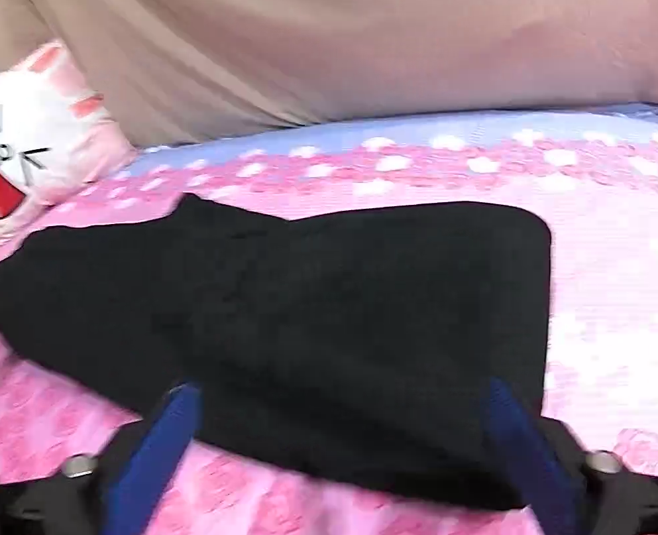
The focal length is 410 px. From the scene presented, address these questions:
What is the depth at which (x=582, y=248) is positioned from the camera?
28.8 centimetres

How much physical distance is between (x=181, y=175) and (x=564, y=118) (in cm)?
58.5

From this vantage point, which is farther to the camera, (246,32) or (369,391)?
(246,32)

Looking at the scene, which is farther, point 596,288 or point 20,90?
point 20,90

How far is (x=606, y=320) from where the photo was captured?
0.746 ft

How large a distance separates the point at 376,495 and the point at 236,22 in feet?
1.844

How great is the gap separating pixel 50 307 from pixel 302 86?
44.9 centimetres

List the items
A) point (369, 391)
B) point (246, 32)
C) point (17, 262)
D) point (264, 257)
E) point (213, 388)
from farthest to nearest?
point (246, 32)
point (17, 262)
point (264, 257)
point (213, 388)
point (369, 391)

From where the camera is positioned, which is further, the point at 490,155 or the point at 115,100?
the point at 115,100

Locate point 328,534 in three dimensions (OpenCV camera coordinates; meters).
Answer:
(-0.001, 0.131, 0.170)

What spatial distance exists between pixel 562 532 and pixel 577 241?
0.964 feet

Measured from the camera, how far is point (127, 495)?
0.225 feet

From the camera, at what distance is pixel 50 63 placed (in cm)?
61.6

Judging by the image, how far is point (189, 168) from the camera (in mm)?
636

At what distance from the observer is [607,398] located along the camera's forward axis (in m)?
0.185

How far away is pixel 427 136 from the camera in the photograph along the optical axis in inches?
20.00

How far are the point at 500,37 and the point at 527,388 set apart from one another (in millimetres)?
413

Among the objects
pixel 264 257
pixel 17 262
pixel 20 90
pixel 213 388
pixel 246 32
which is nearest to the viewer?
pixel 213 388

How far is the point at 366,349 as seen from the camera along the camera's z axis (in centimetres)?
22.5

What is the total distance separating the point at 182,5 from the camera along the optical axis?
0.479 meters

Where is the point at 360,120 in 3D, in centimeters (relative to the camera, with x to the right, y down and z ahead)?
(4.7, -22.4, 59.4)

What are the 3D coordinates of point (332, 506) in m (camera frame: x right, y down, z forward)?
(0.001, 0.121, 0.182)

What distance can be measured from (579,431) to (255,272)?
0.801 feet
